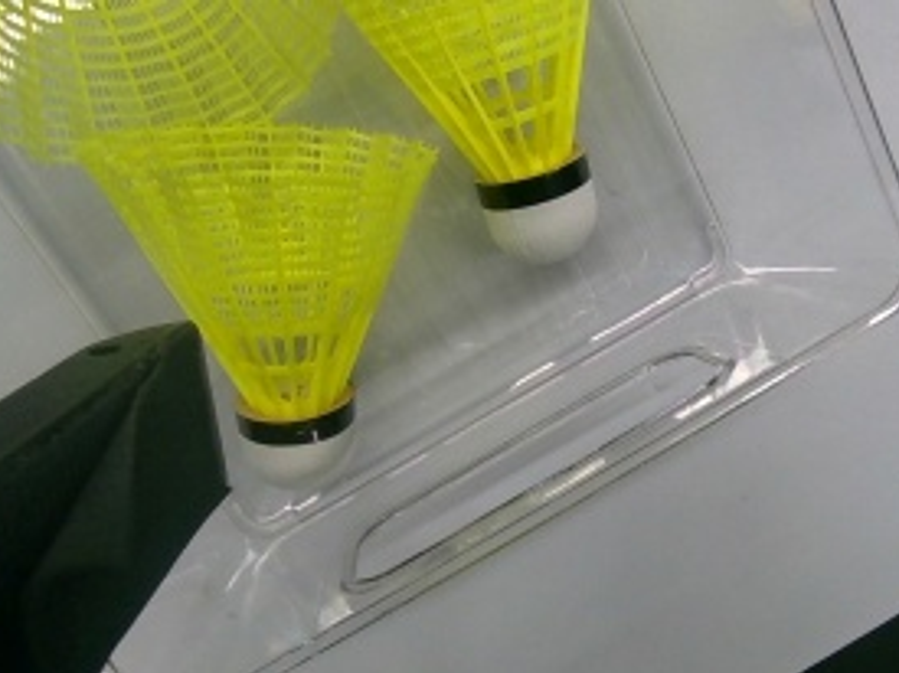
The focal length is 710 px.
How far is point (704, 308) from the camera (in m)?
0.198
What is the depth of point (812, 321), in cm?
20.6
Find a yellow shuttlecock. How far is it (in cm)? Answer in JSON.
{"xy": [485, 57], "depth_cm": 14.1}
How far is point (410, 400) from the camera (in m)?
0.188
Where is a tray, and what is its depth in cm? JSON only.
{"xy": [541, 370], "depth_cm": 19.3}
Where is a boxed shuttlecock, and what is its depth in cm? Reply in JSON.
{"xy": [518, 220], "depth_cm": 15.6}
